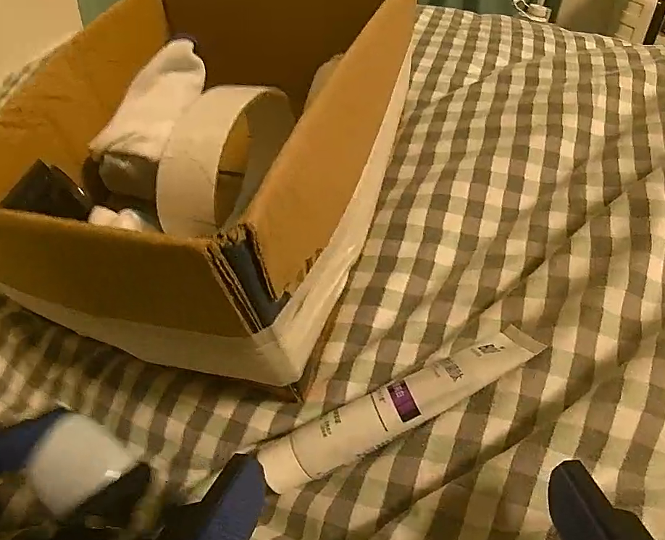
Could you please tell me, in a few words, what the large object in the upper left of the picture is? An open cardboard box
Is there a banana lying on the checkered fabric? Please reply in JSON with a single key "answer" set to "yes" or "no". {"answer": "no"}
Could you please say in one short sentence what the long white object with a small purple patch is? It is a white squeeze tube.
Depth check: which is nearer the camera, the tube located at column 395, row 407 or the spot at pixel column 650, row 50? The tube located at column 395, row 407 is closer to the camera.
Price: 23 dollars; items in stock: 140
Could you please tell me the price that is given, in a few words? 23 dollars
